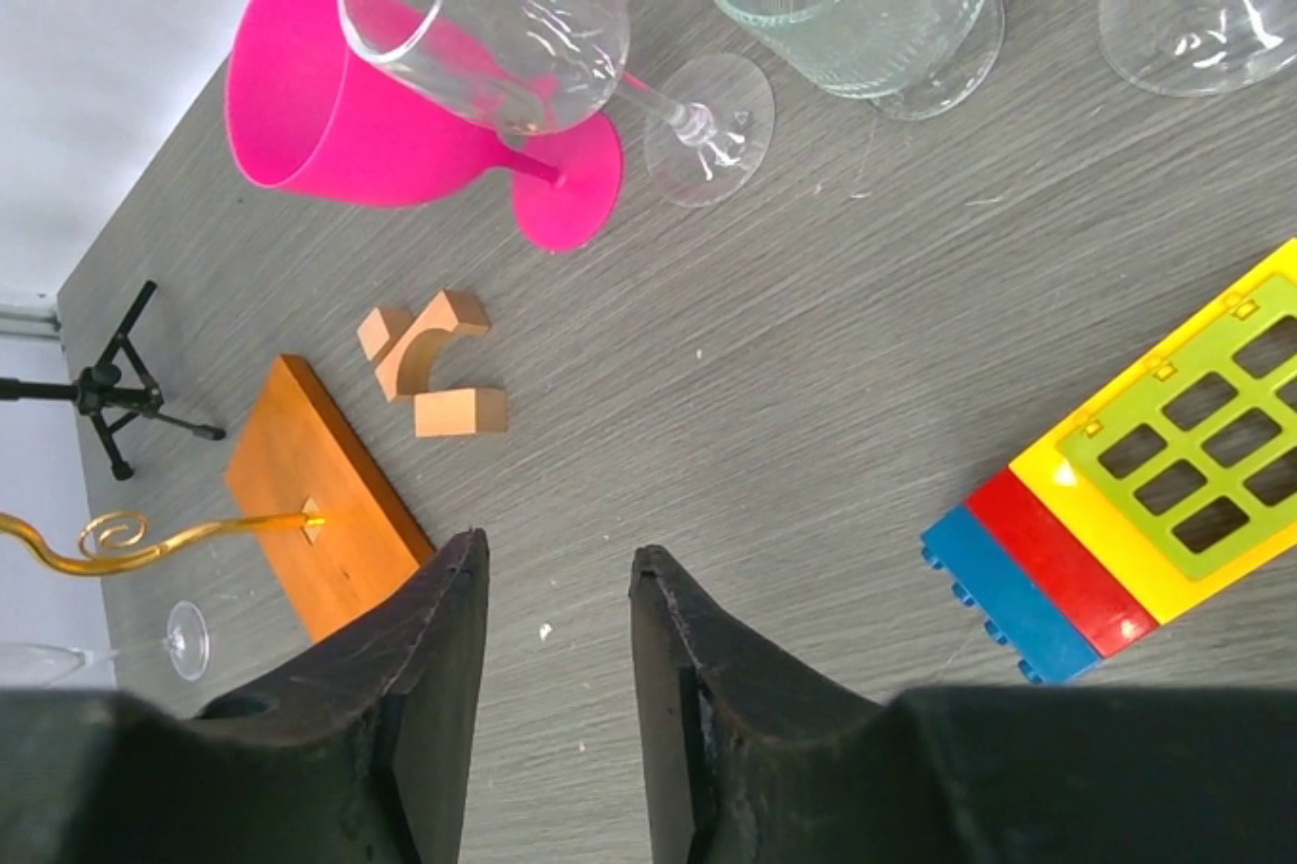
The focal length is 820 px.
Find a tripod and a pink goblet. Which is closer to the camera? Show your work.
Tripod: at (95, 394), depth ≈ 67.4 cm
Pink goblet: at (340, 137), depth ≈ 29.2 cm
Comparison: 29.2 < 67.4
Closer: pink goblet
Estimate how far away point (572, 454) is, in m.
0.430
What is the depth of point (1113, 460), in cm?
24.9
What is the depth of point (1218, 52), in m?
0.257
